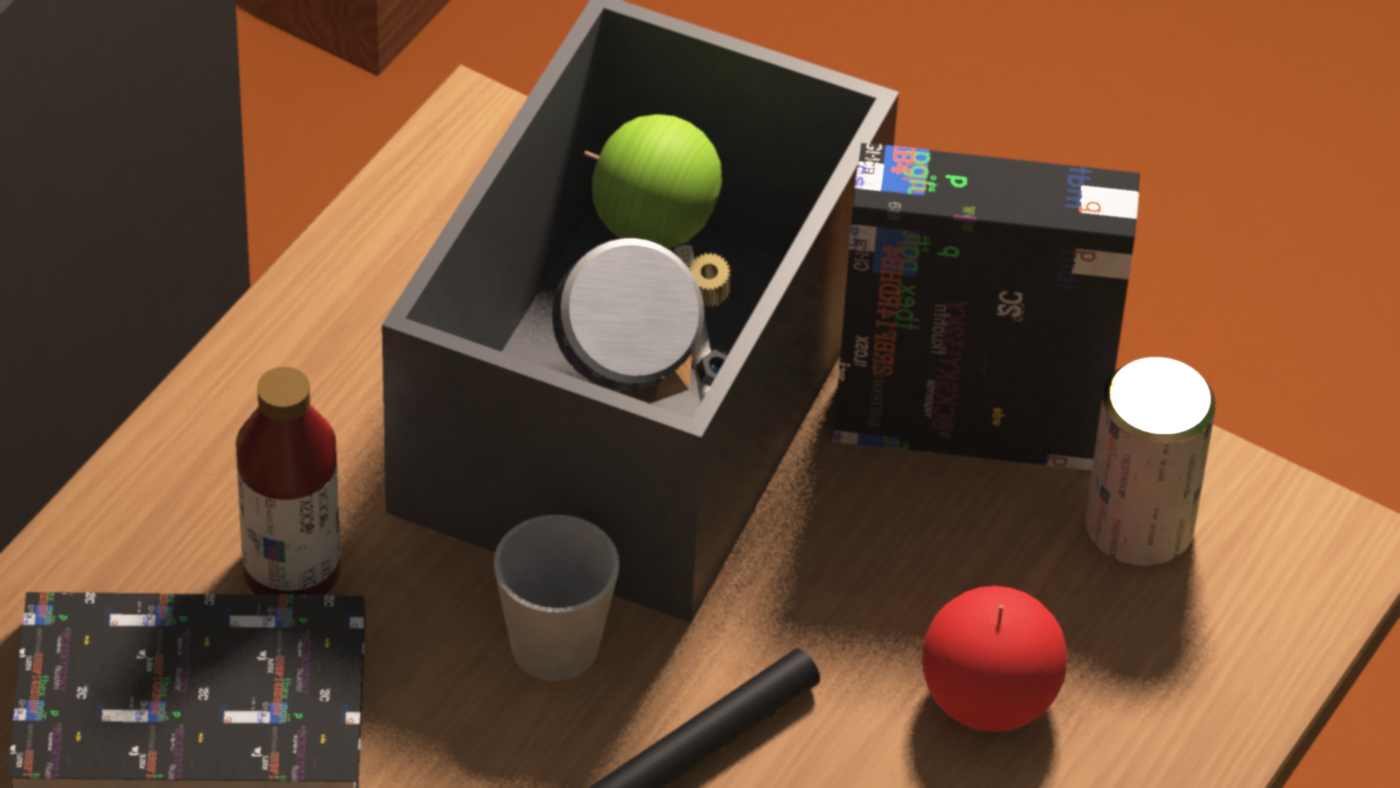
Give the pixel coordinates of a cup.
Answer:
(556, 593)

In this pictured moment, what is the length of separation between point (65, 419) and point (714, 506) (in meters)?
0.666

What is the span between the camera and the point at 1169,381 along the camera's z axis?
9.581 feet

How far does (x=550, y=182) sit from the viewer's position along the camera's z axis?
3.055m

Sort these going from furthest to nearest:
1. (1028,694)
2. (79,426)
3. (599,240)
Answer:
(79,426), (599,240), (1028,694)

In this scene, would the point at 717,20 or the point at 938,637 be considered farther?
the point at 717,20

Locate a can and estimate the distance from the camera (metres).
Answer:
(627, 314), 2.889 metres

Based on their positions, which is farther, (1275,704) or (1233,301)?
(1233,301)

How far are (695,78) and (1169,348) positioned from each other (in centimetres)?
129.5

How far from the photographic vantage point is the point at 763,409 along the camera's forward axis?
9.645 feet

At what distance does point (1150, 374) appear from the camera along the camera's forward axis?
9.592ft

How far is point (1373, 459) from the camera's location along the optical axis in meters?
4.198

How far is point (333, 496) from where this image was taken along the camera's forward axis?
9.503ft

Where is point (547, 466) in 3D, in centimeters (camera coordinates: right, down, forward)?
(-8.8, 4.2, 289.5)

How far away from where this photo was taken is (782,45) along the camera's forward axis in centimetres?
449.5

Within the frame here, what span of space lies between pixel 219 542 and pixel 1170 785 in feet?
1.910

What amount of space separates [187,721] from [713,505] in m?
0.328

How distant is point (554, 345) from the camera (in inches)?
121.31

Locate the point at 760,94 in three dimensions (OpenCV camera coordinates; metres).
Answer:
(0.037, -0.182, 3.037)
